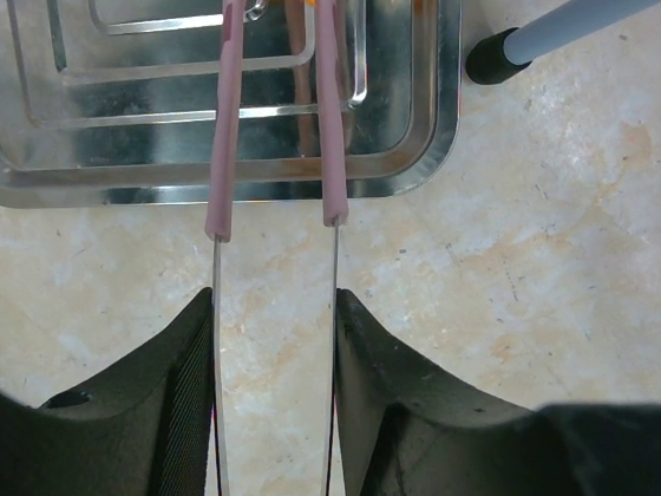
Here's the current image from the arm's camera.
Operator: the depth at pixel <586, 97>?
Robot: 9.4in
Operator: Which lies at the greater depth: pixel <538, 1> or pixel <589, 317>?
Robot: pixel <589, 317>
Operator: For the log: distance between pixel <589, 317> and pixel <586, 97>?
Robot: 4.2in
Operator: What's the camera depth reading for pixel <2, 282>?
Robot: 11.0in
